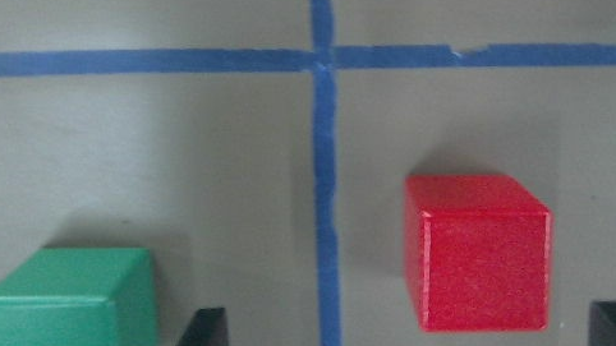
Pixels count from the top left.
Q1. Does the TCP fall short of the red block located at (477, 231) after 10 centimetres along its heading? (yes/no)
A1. no

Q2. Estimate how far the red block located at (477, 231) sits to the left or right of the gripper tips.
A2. right 3.1 centimetres

